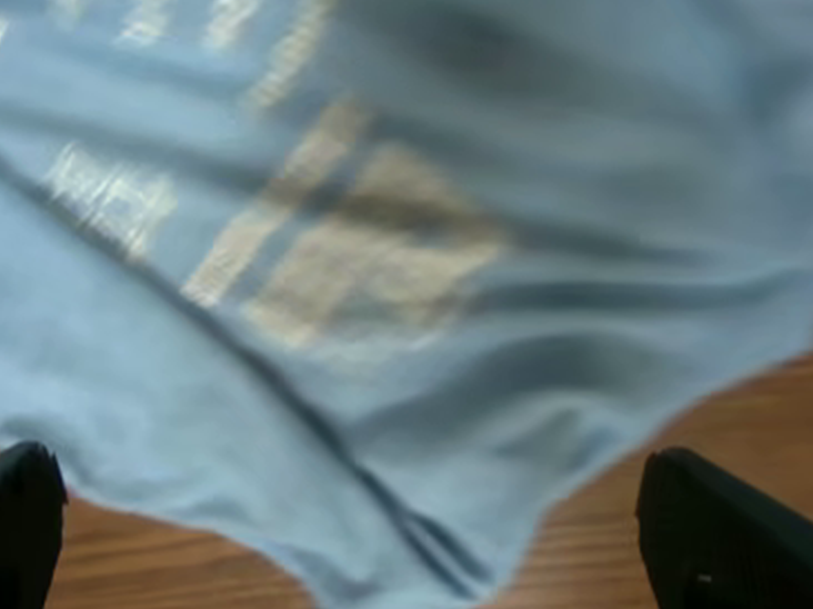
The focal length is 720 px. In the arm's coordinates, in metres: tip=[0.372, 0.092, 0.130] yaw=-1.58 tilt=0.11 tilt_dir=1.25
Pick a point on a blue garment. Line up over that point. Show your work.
Blue garment: pixel (289, 156)
Where the gripper would land: (401, 159)
Error right in the picture: about -0.035 m
Error up in the picture: about 0.000 m
Picture right, in the arm's axes = (cos(yaw), sin(yaw)) = (cos(-1.58), sin(-1.58)) = (-0.009, -1.000)
Picture up, in the arm's axes = (-sin(yaw), cos(yaw)) = (1.000, -0.009)
Move = error right * picture right + error up * picture up = -0.035 * (-0.009, -1.000) + 0.000 * (1.000, -0.009) = (0.000, 0.035) m
New position = tip + move = (0.372, 0.092) + (0.000, 0.035) = (0.372, 0.127) m
Length of the move = sqrt(0.000^2 + 0.035^2) = 0.035 m
Already lined up (within 0.02 m)? 0.035 >= 0.02, so no
